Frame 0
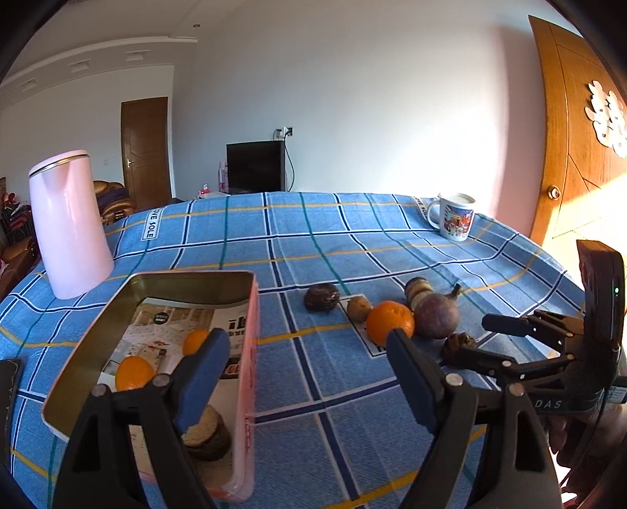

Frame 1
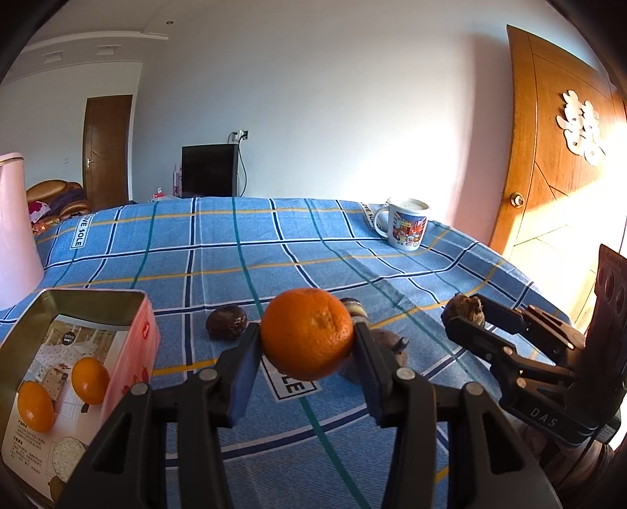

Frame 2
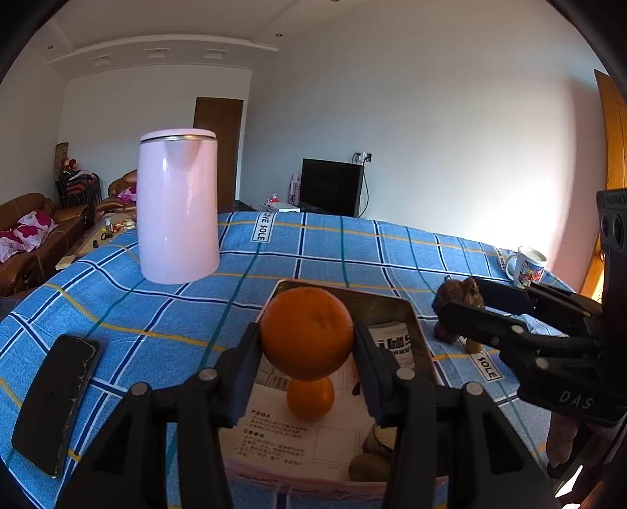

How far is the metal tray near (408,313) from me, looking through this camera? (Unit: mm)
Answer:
Approximately 240 mm.
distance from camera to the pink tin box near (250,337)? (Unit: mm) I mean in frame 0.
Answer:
I'd estimate 162 mm.
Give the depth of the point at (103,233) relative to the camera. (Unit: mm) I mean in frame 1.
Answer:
Close to 306 mm.
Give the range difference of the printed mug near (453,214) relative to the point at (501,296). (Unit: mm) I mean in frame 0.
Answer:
About 166 mm.
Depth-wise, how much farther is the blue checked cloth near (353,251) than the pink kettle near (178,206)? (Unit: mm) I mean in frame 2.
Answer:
It's 175 mm farther away.
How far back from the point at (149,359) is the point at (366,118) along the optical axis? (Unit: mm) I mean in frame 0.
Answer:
Looks like 1014 mm.
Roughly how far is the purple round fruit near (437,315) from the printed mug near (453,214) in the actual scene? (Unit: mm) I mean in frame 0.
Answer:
About 360 mm, straight-line.
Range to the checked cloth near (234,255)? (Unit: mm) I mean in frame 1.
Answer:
Around 358 mm.
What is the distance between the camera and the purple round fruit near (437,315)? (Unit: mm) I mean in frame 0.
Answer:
Estimated at 191 mm.
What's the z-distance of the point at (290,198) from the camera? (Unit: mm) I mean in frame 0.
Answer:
Close to 483 mm.
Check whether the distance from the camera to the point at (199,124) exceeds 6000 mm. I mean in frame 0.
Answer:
Nope
